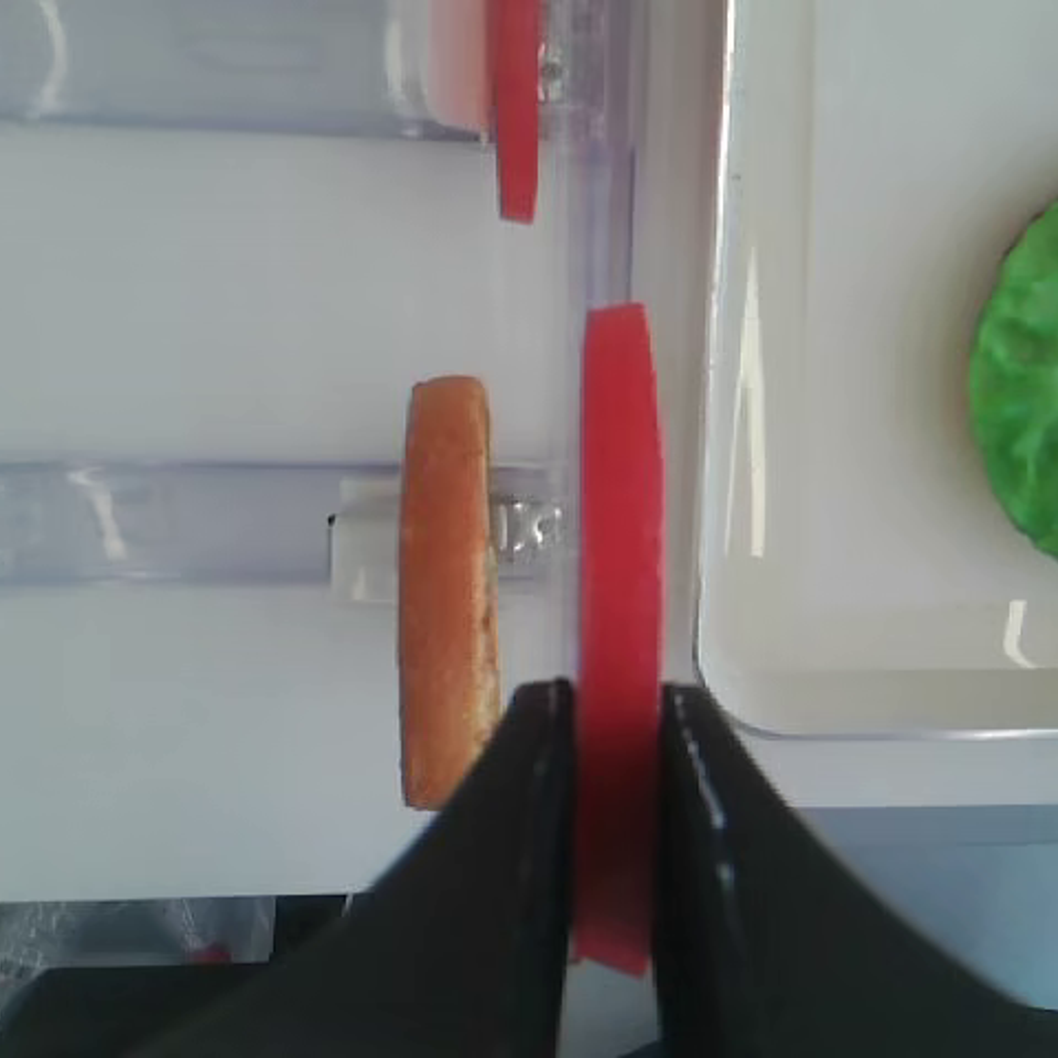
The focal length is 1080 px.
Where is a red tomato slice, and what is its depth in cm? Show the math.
Location: (620, 554)
Opposite edges: (612, 968), (627, 305)
Apparent span = sqrt((627 - 612)**2 + (968 - 305)**2) = 663 px
Actual span ~ 6.5 cm
Depth = focal length * actual span / apparent span = 1080 * 6.5 / 663 = 10.6 cm
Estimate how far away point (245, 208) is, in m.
0.266
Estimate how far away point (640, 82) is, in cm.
26.9
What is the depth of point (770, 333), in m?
0.288
